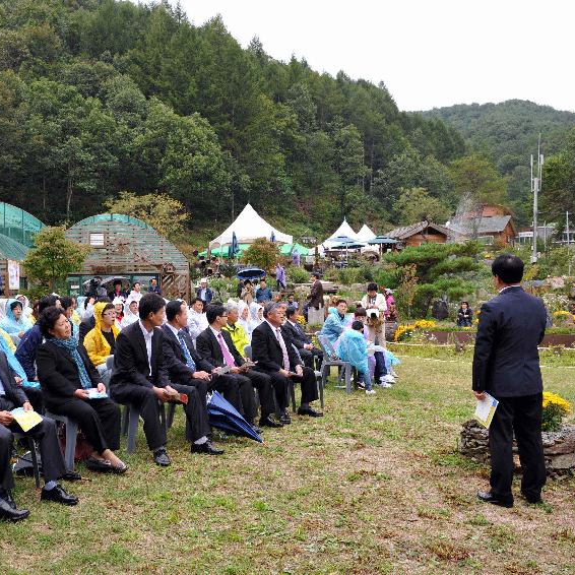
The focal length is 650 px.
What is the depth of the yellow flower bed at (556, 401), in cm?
545.7
